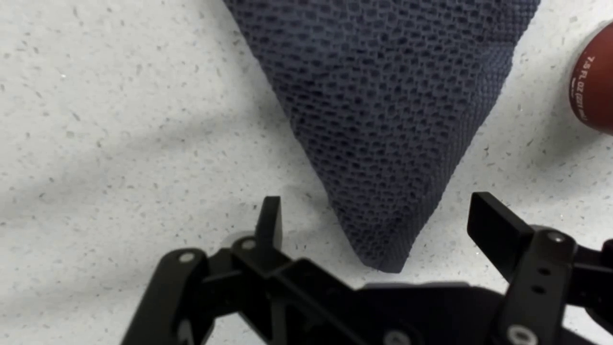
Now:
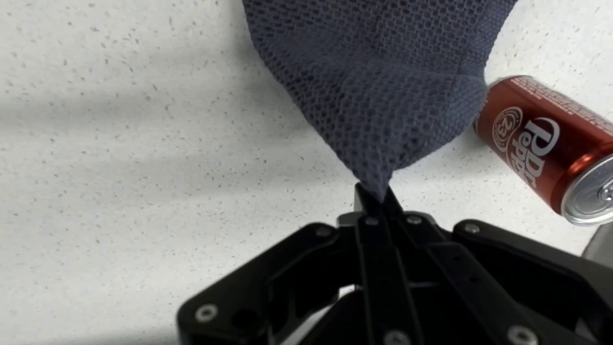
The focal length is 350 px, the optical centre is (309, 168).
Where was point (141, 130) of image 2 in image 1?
[72, 182]
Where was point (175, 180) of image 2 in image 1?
[134, 250]
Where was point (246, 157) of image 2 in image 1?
[226, 204]
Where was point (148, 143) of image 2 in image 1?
[86, 200]
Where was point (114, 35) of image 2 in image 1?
[4, 47]
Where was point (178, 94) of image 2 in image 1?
[111, 122]
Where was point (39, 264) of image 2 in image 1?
out of view
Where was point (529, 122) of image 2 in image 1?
out of view
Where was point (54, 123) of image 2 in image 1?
out of view
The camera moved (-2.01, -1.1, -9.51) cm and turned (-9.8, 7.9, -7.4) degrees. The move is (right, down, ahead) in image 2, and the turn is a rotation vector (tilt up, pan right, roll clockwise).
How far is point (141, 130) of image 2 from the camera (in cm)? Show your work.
Same point in image 1: (72, 182)
Lens distortion: small
With the camera's turn undone = (72, 182) rotated by (9.8, -7.9, 7.4) degrees = (-7, 82)
Shift in x = -7 - 141 = -148 px
Pixels from centre = -7 - 309 = -316 px
Depth = (focal length * move right - pixels from centre * move ahead) / shift = (350 * (-2.01) - (-316) * (-9.51)) / (-148) = (-703.5 - 3005.16) / (-148) = -3708.66 / (-148) = 25.1 cm
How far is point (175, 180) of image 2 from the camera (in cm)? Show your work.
Same point in image 1: (134, 250)
Lens distortion: small
With the camera's turn undone = (134, 250) rotated by (9.8, -7.9, 7.4) degrees = (67, 165)
Shift in x = 67 - 175 = -108 px
Pixels from centre = 67 - 309 = -242 px
Depth = (focal length * move right - pixels from centre * move ahead) / shift = (350 * (-2.01) - (-242) * (-9.51)) / (-108) = (-703.5 - 2301.42) / (-108) = -3004.92 / (-108) = 27.8 cm
